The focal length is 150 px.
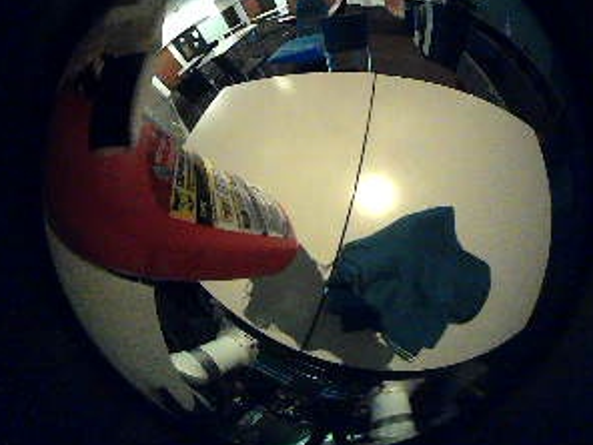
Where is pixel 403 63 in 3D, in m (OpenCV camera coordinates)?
(1.455, -2.086, 0.917)

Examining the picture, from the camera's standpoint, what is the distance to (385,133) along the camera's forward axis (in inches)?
11.06

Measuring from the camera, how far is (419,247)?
0.629 feet

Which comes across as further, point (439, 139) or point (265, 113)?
point (265, 113)

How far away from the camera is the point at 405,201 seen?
0.256 meters

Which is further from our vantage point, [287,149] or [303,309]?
[287,149]

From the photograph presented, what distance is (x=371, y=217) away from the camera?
10.99 inches

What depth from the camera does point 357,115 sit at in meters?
0.308

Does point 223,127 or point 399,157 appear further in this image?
point 223,127

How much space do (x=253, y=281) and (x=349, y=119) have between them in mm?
472

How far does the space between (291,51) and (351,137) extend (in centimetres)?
157.5

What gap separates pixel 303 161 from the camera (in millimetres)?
346

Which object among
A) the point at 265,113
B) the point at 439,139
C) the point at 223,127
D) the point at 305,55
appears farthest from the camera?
the point at 305,55

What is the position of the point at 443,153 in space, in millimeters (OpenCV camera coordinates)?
(348, -139, 222)

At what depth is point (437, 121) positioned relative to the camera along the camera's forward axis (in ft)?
0.739

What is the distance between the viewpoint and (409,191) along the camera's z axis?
0.833ft

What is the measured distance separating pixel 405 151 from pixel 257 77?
2.794 metres

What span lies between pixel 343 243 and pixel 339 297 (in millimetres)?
106

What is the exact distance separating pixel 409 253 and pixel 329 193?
0.634ft

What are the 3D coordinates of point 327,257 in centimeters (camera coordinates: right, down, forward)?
(5.9, 7.1, 29.7)

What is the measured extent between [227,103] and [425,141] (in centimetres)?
83.0

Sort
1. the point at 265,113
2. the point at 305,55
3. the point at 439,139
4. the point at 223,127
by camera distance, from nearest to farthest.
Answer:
the point at 439,139
the point at 265,113
the point at 223,127
the point at 305,55

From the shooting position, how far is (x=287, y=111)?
0.394 metres
